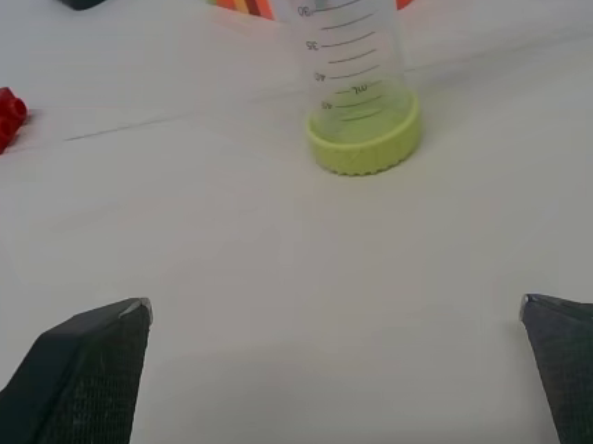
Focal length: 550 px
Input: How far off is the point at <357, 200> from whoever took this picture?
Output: 6.9 inches.
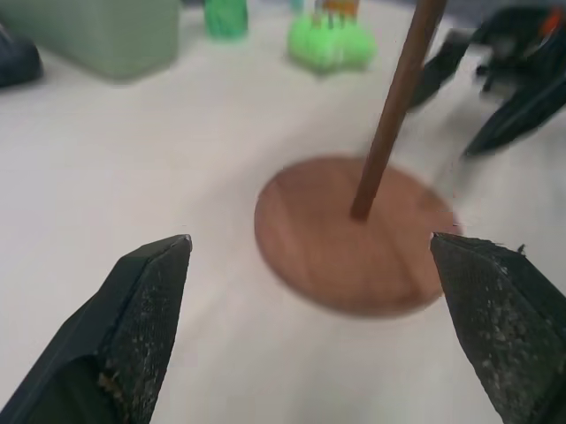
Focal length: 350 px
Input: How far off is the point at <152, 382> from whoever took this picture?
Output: 2.8 inches.
